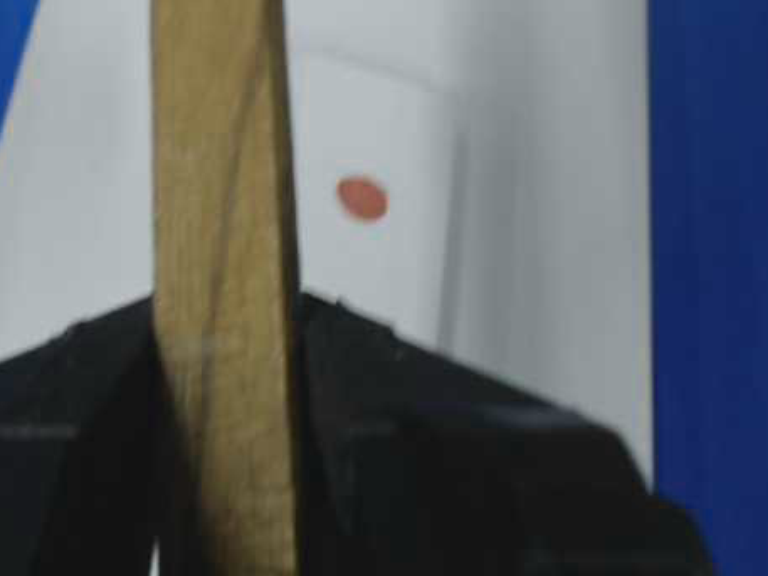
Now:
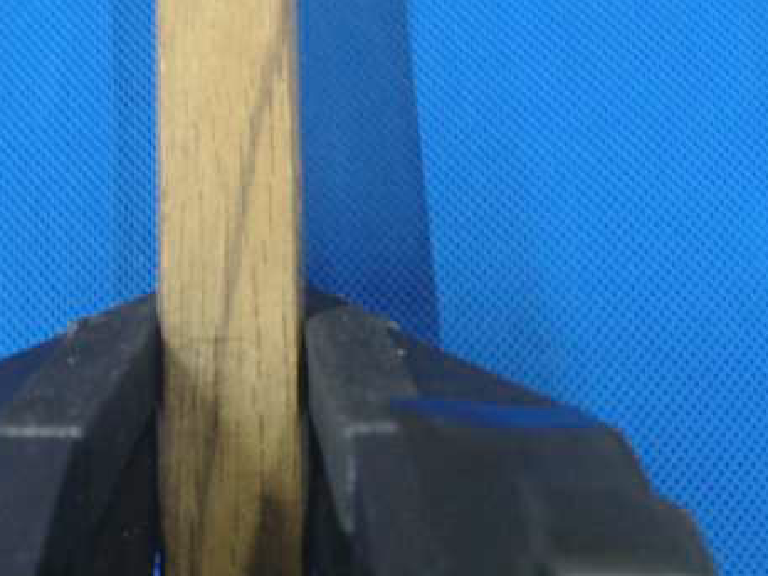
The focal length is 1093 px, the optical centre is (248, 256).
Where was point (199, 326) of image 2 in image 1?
moved
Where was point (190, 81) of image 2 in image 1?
moved
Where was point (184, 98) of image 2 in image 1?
moved
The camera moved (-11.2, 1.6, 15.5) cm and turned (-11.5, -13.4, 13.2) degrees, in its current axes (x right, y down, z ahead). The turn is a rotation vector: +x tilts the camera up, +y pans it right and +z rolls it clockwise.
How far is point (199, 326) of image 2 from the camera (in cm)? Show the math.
Match in image 1: it moved, so can't triangulate
Depth by eye ≈ 12.0 cm
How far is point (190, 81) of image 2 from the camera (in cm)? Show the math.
Match in image 1: it moved, so can't triangulate
Depth by eye ≈ 12.3 cm
